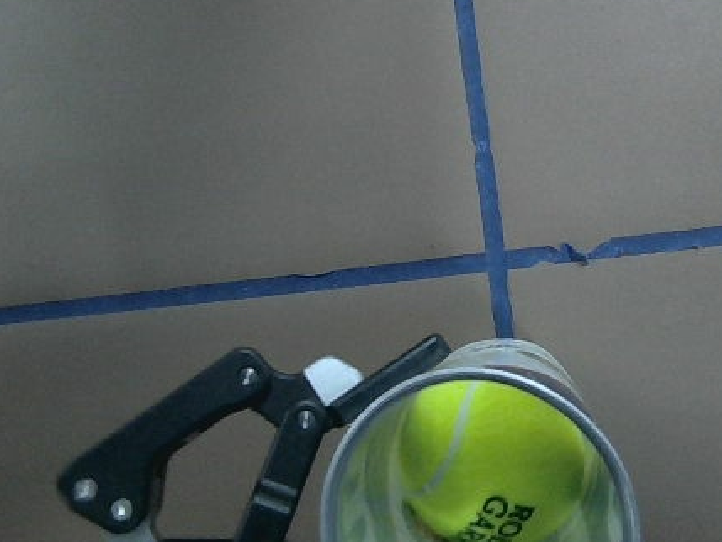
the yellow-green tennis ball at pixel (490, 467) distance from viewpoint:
23.9 cm
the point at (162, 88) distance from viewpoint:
44.7 cm
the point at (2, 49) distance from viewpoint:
47.1 cm
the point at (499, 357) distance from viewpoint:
26.1 cm
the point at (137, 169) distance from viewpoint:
44.5 cm
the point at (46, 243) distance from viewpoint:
45.3 cm
